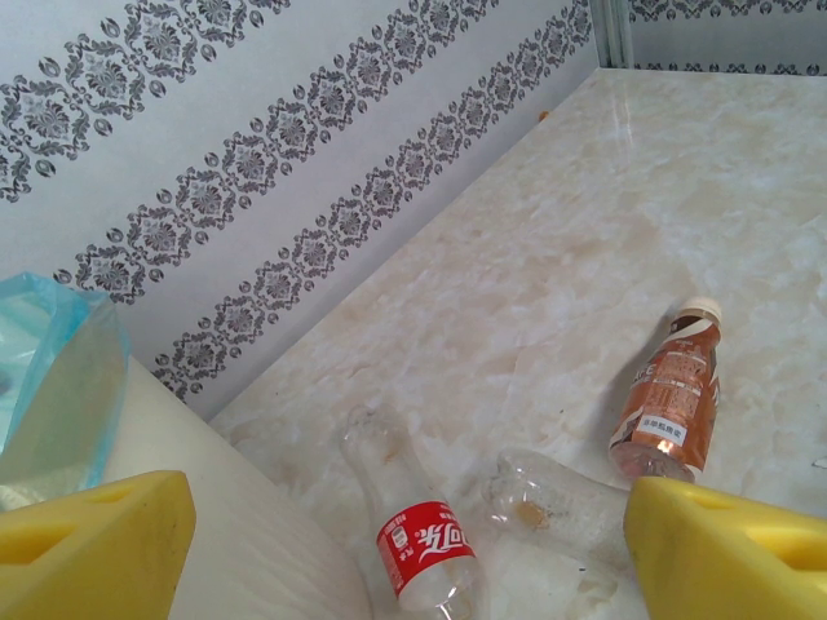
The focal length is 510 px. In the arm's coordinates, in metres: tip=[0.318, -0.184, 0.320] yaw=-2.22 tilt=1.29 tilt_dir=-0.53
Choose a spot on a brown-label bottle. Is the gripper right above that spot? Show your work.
Brown-label bottle: pixel (672, 394)
Where the gripper would land: below the picture
Gap right in the picture ≈ 0.093 m
Gap up in the picture ≈ 0.166 m
Picture right, in the arm's axes = (cos(yaw), sin(yaw)) = (cos(-2.22), sin(-2.22)) = (-0.605, -0.797)
Picture up, in the arm's axes = (-sin(yaw), cos(yaw)) = (0.797, -0.605)
Move = gap right × picture right + gap up × picture up = 0.093 × (-0.605, -0.797) + 0.166 × (0.797, -0.605) = (0.076, -0.175) m
Target = tip + move = (0.318, -0.184) + (0.076, -0.175) = (0.394, -0.359) m
Distance to move = √(0.076² + (-0.175)²) = 0.191 m
Lined up (within 0.02 m)? 0.191 ≥ 0.02, so no
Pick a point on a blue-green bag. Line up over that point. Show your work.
Blue-green bag: pixel (52, 375)
Where the gripper would land: below the picture
Gap right in the picture ≈ -0.141 m
Gap up in the picture ≈ 0.073 m
Picture right, in the arm's axes = (cos(yaw), sin(yaw)) = (cos(-2.22), sin(-2.22)) = (-0.605, -0.797)
Picture up, in the arm's axes = (-sin(yaw), cos(yaw)) = (0.797, -0.605)
Move = gap right × picture right + gap up × picture up = -0.141 × (-0.605, -0.797) + 0.073 × (0.797, -0.605) = (0.143, 0.068) m
Target = tip + move = (0.318, -0.184) + (0.143, 0.068) = (0.461, -0.116) m
Distance to move = √(0.143² + 0.068²) = 0.158 m
Lined up before moving (within 0.02 m)? 0.158 ≥ 0.02, so no
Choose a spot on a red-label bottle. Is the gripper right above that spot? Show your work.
Red-label bottle: pixel (420, 544)
Where the gripper would land: below the picture
Gap right in the picture ≈ -0.092 m
Gap up in the picture ≈ 0.096 m
Picture right, in the arm's axes = (cos(yaw), sin(yaw)) = (cos(-2.22), sin(-2.22)) = (-0.605, -0.797)
Picture up, in the arm's axes = (-sin(yaw), cos(yaw)) = (0.797, -0.605)
Move = gap right × picture right + gap up × picture up = -0.092 × (-0.605, -0.797) + 0.096 × (0.797, -0.605) = (0.132, 0.015) m
Target = tip + move = (0.318, -0.184) + (0.132, 0.015) = (0.450, -0.169) m
Distance to move = √(0.132² + 0.015²) = 0.133 m
Lined up (within 0.02 m)? 0.133 ≥ 0.02, so no
